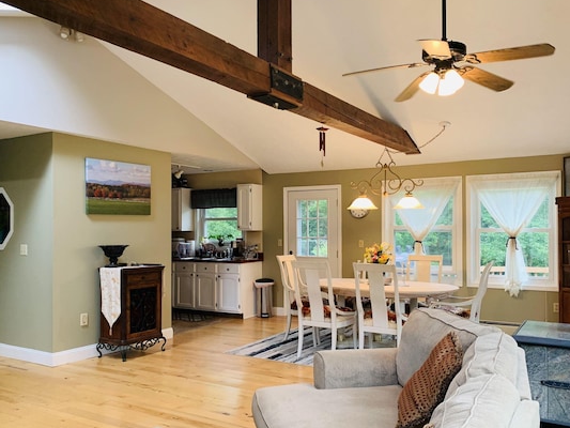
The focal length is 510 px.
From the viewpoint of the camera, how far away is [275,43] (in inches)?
140

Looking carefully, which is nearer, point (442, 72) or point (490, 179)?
point (442, 72)

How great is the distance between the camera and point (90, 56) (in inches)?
202

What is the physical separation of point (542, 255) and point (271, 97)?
14.4ft

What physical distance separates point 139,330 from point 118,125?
84.3 inches

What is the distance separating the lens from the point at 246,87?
10.8 ft

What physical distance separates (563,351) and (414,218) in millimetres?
4003

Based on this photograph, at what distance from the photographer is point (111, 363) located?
499cm

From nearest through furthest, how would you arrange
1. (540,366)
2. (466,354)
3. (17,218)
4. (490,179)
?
(466,354)
(540,366)
(17,218)
(490,179)

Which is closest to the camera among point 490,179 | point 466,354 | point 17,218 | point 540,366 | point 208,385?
point 466,354

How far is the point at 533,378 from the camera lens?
9.77 feet

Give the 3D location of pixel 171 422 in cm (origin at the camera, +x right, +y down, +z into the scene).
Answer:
(-76, 140, 341)

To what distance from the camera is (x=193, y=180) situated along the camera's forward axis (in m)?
8.58

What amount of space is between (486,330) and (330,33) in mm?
3037

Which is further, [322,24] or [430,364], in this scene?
[322,24]

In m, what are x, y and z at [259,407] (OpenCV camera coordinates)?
(-0.13, 0.95, 2.47)

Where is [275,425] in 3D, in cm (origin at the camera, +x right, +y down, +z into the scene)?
(-4, 93, 222)

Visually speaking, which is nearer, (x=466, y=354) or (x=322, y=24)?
(x=466, y=354)

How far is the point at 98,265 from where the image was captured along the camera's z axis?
5.37 meters

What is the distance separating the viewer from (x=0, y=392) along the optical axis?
4.11 m

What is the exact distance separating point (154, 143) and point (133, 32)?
11.1ft

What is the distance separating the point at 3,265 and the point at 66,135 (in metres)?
1.57

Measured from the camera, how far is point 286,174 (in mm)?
7914
